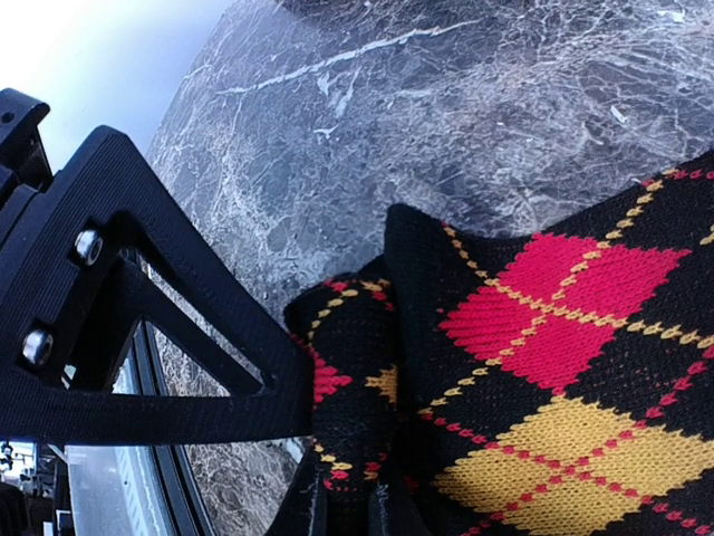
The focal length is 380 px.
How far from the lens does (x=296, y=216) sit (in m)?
0.160

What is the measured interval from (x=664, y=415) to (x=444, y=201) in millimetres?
80

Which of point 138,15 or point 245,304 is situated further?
point 138,15

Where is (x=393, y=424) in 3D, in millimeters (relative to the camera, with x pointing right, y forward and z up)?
(10, 76, -33)

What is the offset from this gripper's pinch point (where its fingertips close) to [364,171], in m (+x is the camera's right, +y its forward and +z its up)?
(0.006, 0.043, 0.087)

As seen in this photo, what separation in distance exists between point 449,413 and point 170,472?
0.629 feet

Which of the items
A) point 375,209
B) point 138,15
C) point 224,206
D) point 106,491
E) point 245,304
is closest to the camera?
point 245,304

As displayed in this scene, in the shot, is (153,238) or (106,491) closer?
(153,238)

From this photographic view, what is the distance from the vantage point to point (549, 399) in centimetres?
6.5

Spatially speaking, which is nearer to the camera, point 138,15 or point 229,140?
point 229,140

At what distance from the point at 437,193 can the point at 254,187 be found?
4.63 inches

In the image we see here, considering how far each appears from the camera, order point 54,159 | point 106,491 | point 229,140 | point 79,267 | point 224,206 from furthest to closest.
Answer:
point 54,159, point 106,491, point 229,140, point 224,206, point 79,267

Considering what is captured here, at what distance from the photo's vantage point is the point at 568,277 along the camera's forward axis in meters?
0.069

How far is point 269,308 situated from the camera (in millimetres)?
156

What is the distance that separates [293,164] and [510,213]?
11.2 centimetres

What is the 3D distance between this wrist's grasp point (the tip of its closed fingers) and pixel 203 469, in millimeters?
111

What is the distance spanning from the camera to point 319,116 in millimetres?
171

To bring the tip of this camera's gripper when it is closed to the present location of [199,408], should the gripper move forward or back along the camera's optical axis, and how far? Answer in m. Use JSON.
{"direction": "back", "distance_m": 0.022}

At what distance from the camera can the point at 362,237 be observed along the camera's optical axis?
128 millimetres

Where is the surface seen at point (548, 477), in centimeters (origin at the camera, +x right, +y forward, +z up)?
(4.0, 6.1, -4.1)

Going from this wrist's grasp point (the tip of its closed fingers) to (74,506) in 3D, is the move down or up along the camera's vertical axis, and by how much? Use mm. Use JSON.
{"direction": "down", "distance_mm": 336}

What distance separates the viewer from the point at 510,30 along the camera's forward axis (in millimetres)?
104

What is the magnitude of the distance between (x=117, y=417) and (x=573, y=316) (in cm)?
9.1

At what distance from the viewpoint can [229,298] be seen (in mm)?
82

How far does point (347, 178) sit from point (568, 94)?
0.084m

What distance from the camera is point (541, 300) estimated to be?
7.2 cm

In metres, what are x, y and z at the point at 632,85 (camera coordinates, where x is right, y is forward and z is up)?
(0.074, 0.072, 0.047)
